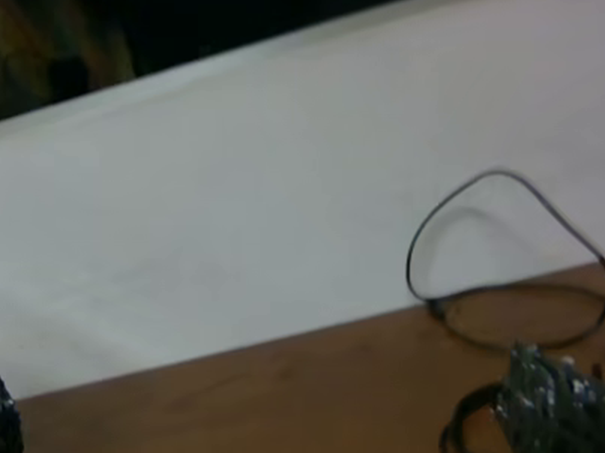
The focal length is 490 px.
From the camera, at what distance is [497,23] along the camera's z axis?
23.57 inches

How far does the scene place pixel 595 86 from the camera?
628mm

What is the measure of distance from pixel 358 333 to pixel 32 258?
1.444 feet

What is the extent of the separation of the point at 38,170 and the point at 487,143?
563mm

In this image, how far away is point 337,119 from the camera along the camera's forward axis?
606 mm

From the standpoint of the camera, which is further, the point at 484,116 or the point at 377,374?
the point at 484,116

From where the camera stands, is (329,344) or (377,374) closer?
(377,374)

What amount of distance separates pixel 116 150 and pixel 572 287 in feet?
1.920

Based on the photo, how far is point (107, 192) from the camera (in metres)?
0.599

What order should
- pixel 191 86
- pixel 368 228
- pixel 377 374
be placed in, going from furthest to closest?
pixel 368 228 → pixel 191 86 → pixel 377 374

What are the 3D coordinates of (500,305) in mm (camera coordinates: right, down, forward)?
(239, 97, 627)

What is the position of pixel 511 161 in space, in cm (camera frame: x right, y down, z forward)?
(25.6, -8.1, 64.1)

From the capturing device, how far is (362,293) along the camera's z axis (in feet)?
2.183

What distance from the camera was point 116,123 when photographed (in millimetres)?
581

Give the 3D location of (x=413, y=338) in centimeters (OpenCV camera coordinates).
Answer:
(12.9, 13.2, 59.4)

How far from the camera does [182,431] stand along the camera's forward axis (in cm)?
50.6

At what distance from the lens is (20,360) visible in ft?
2.106

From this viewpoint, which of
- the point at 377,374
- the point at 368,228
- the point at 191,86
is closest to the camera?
the point at 377,374

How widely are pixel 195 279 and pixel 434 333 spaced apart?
0.999 feet

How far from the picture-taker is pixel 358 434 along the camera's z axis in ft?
1.487

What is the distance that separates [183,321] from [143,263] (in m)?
0.098

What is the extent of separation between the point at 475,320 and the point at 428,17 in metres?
0.360
